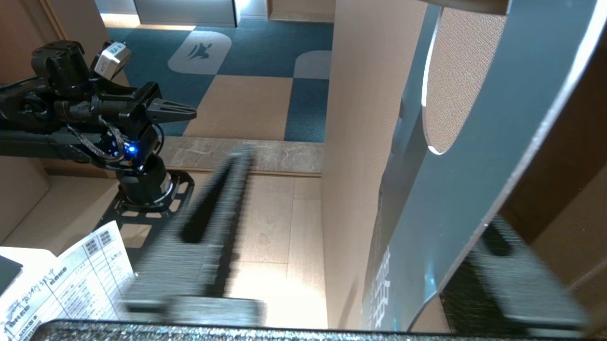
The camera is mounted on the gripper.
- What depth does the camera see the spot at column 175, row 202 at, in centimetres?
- around 62.5 cm
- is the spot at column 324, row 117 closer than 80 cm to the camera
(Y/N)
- N
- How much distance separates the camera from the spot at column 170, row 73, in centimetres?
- around 208.0 cm
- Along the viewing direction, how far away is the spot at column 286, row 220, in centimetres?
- around 121.9 cm
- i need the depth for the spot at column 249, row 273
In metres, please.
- around 1.072 m
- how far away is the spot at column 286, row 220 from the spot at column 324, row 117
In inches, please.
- around 26.9 in
